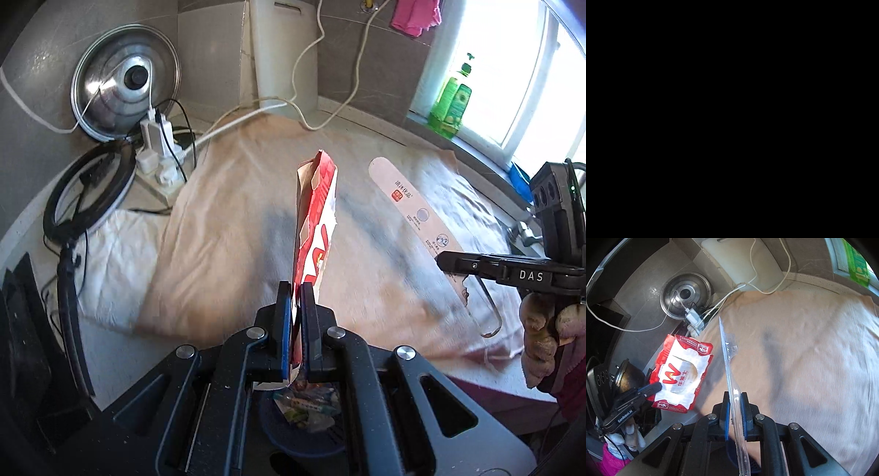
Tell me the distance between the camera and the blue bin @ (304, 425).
The blue bin @ (304, 425) sits about 18.5 in away.
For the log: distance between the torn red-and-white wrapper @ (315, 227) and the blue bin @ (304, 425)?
Straight line: 25.7 in.
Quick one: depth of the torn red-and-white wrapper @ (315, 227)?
5.3 in, roughly.
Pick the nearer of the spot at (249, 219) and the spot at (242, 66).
The nearer one is the spot at (249, 219).
